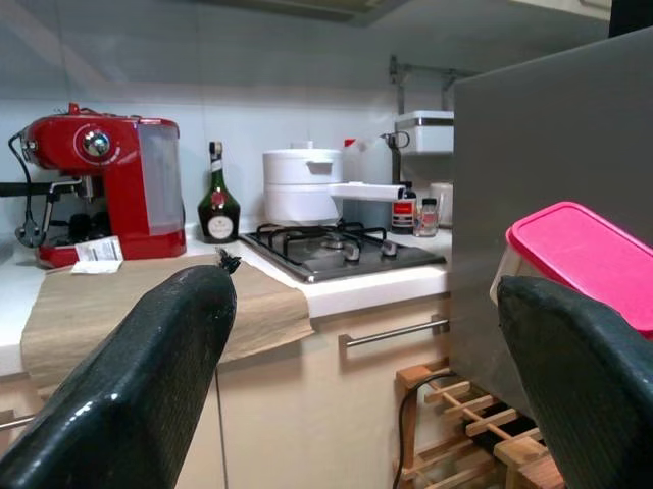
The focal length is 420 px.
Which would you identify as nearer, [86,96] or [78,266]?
[78,266]

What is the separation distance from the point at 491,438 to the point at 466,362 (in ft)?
0.448

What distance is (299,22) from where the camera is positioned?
102.0 centimetres

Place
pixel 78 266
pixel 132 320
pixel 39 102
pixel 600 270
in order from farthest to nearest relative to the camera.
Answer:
pixel 39 102
pixel 78 266
pixel 600 270
pixel 132 320

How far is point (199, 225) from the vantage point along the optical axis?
1002 mm

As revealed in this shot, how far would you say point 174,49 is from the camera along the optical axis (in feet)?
3.003

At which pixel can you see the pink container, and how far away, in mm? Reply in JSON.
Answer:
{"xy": [588, 255], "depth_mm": 235}

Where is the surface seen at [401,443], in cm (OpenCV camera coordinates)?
(12.0, 33.4, 69.7)

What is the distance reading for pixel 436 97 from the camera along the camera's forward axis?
4.081ft

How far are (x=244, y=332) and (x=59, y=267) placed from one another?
411 millimetres

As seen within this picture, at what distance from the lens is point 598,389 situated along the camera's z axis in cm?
6.5

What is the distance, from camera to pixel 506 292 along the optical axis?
0.319 ft

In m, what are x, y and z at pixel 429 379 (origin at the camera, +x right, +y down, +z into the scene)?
(0.157, 0.213, 0.660)

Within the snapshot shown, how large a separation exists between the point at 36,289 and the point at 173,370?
2.262ft

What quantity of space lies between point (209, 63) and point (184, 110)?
0.406 ft

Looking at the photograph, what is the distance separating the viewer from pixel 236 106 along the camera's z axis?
3.267 ft

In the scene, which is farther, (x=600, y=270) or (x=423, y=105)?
(x=423, y=105)

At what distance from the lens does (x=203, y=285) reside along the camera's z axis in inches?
3.30
